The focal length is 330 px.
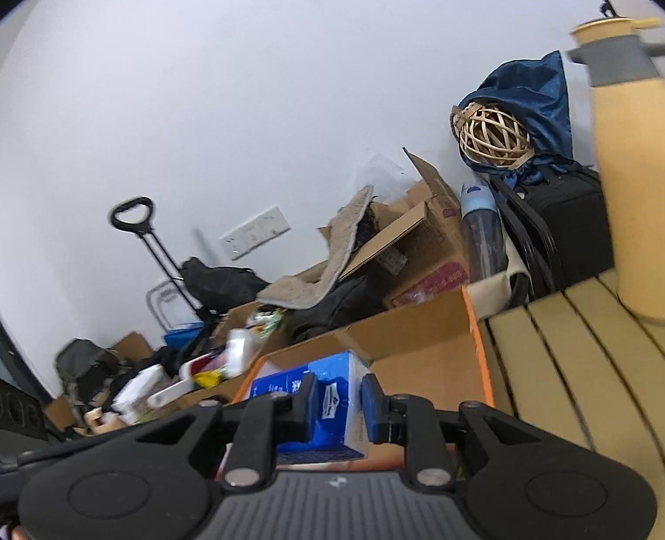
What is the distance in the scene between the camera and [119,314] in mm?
1346

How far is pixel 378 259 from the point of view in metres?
0.624

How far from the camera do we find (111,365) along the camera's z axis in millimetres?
1318

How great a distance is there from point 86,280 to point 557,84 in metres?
1.972

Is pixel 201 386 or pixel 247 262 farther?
pixel 247 262

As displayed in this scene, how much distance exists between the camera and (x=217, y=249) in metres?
1.123

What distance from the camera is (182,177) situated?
1.034m

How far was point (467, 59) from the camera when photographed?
28.38 inches

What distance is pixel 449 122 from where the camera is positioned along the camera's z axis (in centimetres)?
81.1

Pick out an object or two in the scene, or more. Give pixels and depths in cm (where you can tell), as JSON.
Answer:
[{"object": "yellow thermos jug", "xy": [637, 186]}, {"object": "slatted wooden table", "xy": [580, 361], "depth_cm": 25.4}]

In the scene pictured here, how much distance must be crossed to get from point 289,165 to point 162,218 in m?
0.543

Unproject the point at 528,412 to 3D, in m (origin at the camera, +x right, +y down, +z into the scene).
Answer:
(0.188, 0.131, 0.247)

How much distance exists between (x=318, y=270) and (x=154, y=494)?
3.198 feet

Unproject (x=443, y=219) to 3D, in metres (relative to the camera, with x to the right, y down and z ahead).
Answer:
(0.199, -0.094, 0.560)

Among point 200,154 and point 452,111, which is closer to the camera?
point 452,111

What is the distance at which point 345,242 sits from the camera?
63.5 centimetres

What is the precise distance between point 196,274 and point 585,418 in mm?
960

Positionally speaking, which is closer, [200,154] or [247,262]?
[200,154]
